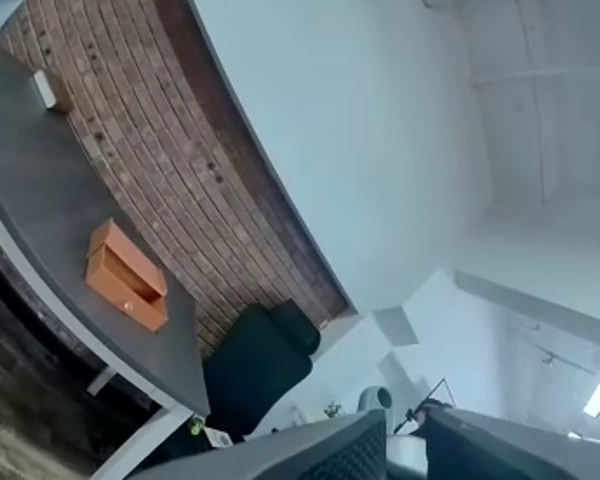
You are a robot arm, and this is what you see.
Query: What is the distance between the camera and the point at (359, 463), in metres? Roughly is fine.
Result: It's 0.08 m away.
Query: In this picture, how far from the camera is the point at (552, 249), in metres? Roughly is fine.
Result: That's 1.19 m.
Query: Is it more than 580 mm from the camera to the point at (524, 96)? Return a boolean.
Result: true
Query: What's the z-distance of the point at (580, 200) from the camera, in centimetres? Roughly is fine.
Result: It's roughly 132 cm from the lens.
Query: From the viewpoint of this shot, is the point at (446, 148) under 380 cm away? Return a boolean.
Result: true
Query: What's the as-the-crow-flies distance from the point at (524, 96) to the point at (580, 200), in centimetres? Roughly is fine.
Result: approx 97 cm
